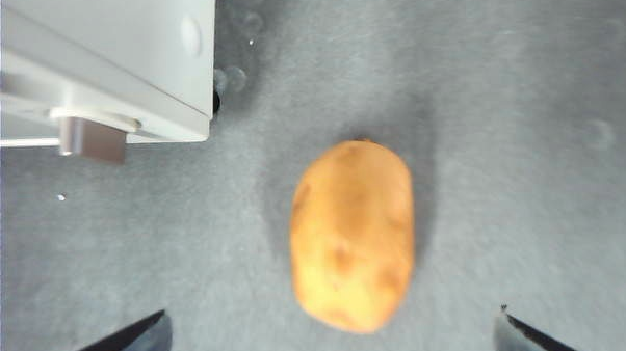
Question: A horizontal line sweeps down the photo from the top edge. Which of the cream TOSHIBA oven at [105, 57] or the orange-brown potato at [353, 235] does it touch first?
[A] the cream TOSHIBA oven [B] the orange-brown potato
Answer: A

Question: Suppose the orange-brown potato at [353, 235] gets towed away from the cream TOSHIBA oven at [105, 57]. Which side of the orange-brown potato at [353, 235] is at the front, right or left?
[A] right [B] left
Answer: A

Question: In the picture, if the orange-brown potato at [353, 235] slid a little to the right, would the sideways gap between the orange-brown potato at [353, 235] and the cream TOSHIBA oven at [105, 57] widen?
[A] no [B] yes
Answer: B

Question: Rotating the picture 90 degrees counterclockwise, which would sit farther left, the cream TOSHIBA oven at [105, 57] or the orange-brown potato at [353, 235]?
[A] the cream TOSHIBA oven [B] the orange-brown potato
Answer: A

